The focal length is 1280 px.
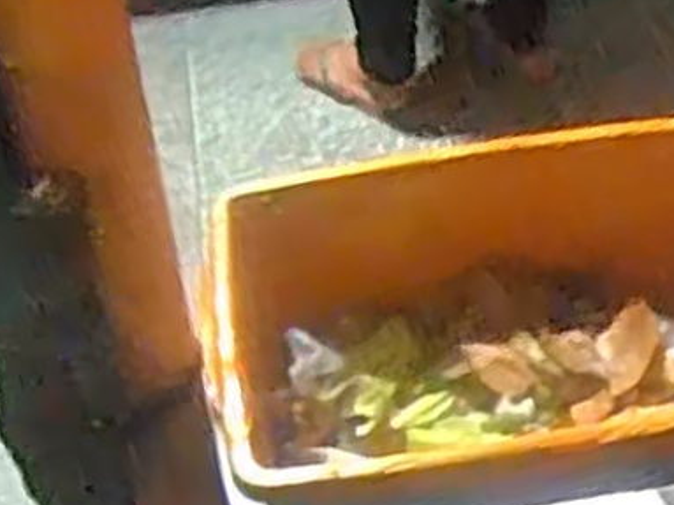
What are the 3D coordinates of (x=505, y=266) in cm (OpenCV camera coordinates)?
(15.0, 1.3, 113.3)

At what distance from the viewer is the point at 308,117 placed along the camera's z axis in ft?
7.207

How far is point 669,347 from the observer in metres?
1.038

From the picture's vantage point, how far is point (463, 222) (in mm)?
1110

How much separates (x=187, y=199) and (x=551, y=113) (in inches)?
26.75

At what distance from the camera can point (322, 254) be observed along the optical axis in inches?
42.99

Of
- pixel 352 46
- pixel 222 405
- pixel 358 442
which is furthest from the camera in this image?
pixel 352 46

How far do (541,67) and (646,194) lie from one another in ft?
3.722

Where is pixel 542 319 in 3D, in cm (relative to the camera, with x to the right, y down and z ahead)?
(18.8, 6.1, 115.9)

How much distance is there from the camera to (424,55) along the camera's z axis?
82.71 inches

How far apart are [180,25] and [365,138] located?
1.427ft

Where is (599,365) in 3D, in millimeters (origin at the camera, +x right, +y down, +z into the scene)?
(216, 93, 1046)

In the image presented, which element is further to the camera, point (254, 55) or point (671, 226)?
point (254, 55)

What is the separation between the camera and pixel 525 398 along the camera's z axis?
1.072m

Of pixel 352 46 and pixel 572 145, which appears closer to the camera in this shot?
pixel 572 145

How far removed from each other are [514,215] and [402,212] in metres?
0.101

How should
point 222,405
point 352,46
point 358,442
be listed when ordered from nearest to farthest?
point 222,405, point 358,442, point 352,46

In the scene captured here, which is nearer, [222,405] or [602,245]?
[222,405]

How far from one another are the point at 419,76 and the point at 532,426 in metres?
1.147

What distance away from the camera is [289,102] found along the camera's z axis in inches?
87.00

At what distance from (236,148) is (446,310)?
1086mm

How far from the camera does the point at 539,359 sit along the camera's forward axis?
106.6cm

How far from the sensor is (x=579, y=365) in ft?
3.447
